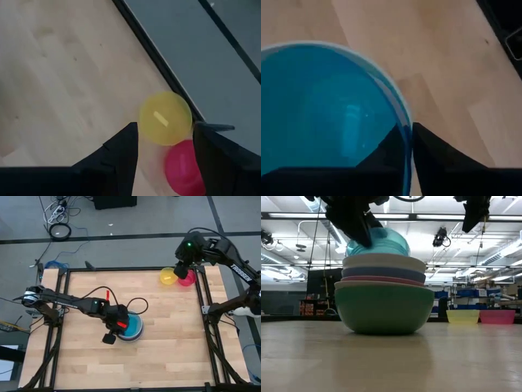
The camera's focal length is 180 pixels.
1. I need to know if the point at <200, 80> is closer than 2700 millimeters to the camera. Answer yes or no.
Yes.
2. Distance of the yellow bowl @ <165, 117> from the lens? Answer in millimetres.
419
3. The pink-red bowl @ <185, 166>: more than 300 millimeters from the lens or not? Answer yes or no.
Yes.
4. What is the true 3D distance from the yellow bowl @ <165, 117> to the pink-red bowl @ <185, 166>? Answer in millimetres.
121
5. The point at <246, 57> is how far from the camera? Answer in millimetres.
1352
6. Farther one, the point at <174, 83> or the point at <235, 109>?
point at <235, 109>
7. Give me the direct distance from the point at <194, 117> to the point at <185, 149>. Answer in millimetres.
80
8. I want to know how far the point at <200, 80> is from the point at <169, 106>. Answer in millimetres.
951
